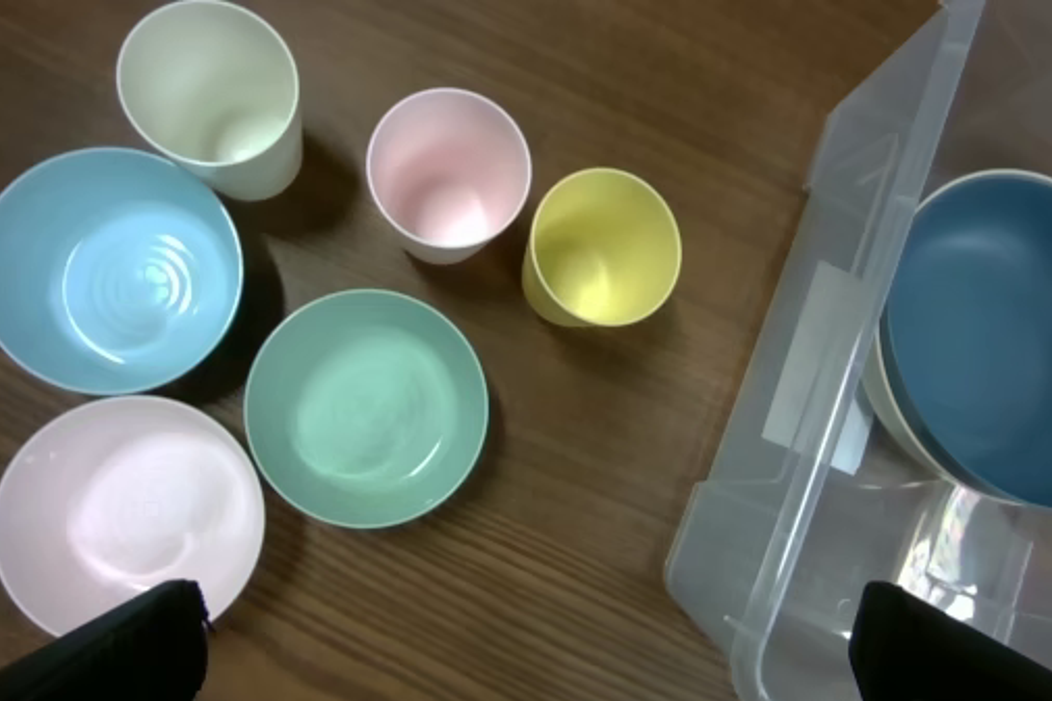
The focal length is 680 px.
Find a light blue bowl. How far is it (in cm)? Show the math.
Location: (109, 246)
Edge pixels: (108, 148), (108, 394)
Size in the image = 394 - 148 = 246 px
Actual size ≈ 12.0 cm
Distance from the camera = focal length * actual size / size in the image = 680 * 12.0 / 246 = 33.2 cm
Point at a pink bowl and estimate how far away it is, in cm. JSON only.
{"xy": [127, 510], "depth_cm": 35.3}
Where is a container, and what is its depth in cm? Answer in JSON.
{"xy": [1042, 86], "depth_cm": 37.6}
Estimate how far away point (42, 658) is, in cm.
6.9
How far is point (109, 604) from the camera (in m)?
0.341
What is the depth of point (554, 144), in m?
0.411
